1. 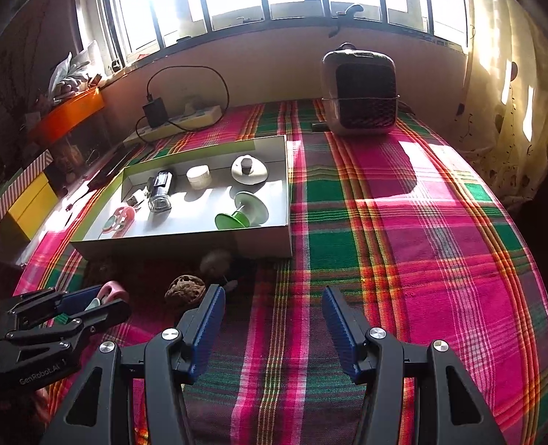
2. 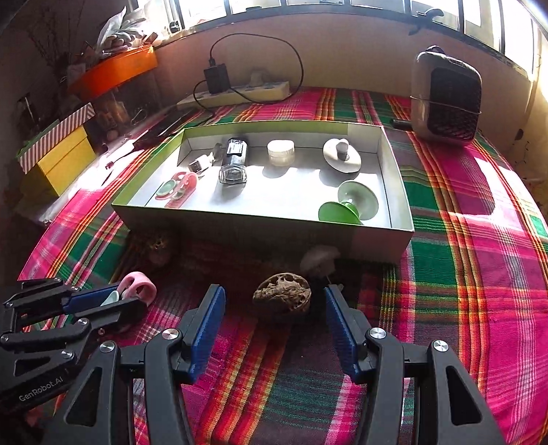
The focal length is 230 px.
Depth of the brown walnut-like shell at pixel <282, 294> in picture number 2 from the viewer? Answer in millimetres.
109 mm.
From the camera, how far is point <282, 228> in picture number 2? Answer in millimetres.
136 mm.
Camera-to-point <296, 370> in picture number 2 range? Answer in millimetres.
102 mm.
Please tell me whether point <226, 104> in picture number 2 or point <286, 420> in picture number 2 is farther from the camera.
Point <226, 104> in picture number 2.
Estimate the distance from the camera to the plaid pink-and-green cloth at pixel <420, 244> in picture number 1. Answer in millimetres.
160 mm.
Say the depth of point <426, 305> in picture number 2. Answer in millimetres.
113 mm.
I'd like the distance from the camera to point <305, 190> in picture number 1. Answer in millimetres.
228 mm.
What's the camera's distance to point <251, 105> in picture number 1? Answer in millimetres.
502 mm.
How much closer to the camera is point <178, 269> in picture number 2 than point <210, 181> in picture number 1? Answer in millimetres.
102 mm.
